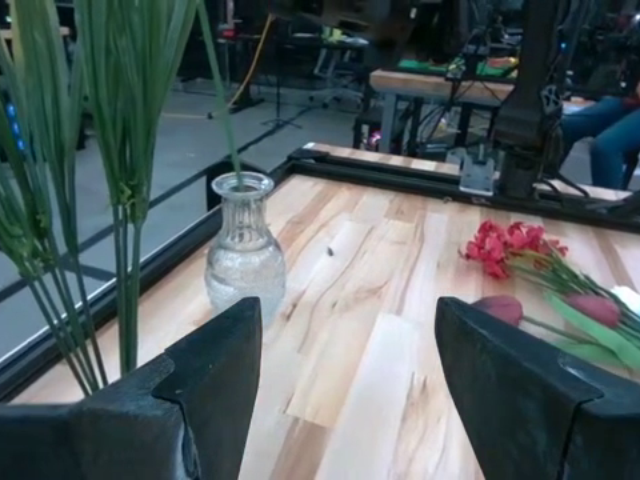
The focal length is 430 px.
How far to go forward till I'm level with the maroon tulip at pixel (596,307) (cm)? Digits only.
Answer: 27.5
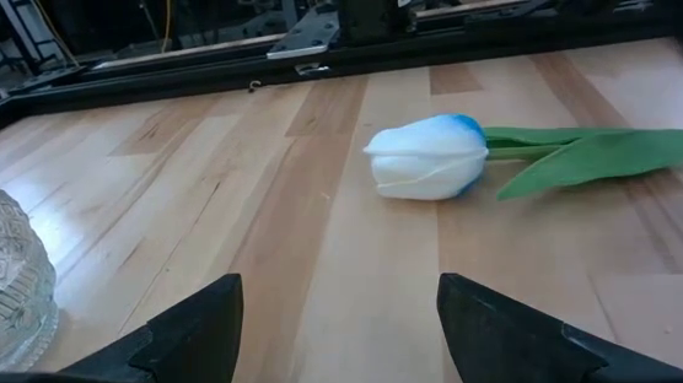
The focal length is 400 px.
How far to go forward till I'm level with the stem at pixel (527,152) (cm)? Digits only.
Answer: 6.9
